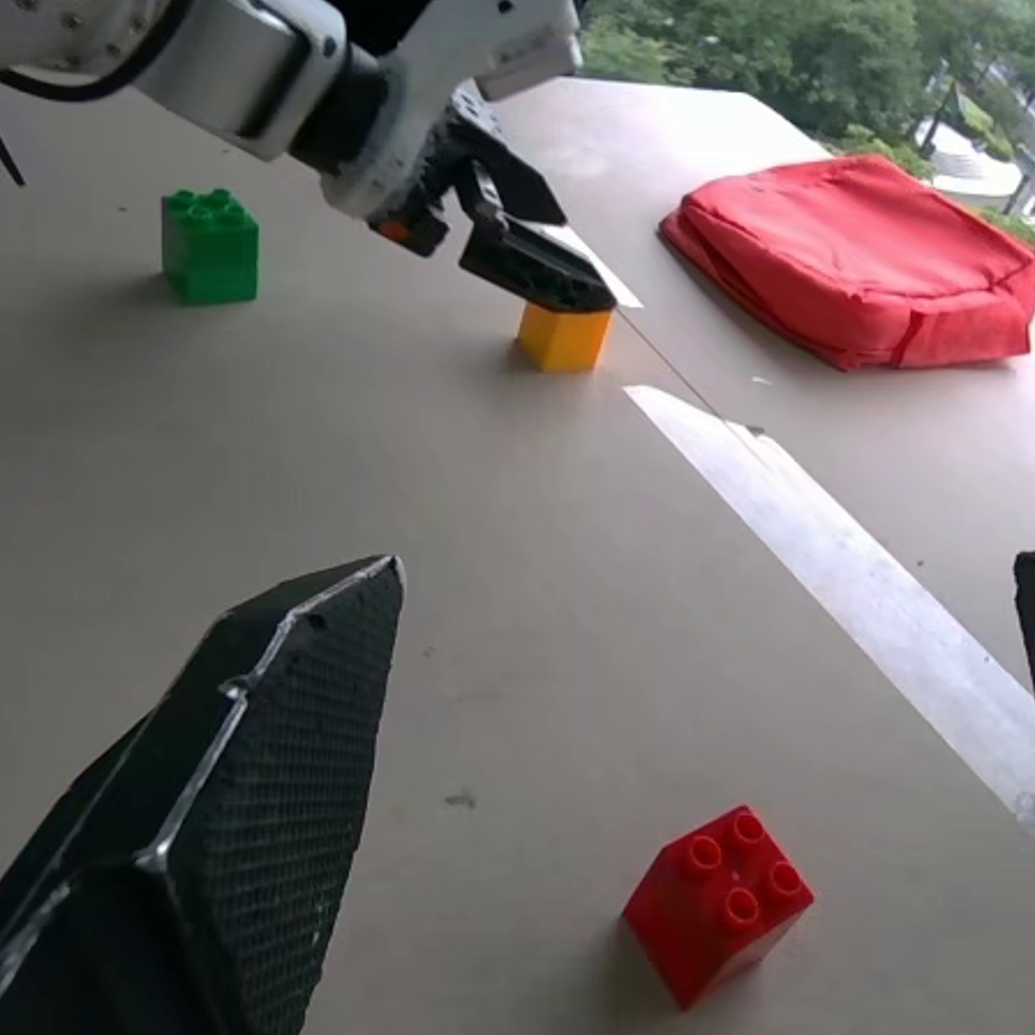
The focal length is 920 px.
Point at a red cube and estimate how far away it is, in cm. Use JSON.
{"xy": [717, 904], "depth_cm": 22.4}
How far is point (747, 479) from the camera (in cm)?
41.3
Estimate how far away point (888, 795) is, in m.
0.302
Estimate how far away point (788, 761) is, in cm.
30.2
